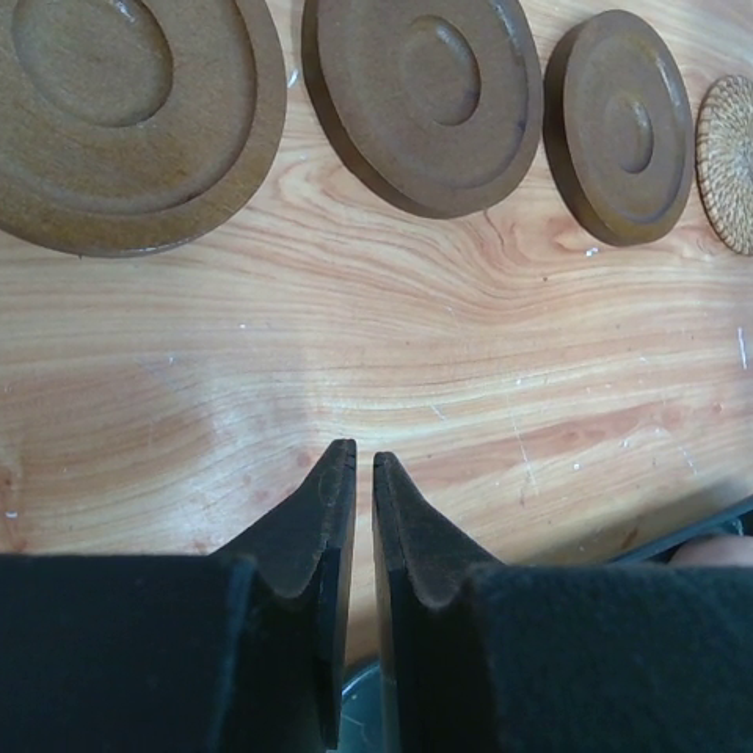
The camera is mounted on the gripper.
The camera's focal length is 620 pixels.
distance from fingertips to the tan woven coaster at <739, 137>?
35.3 centimeters from the fingertips.
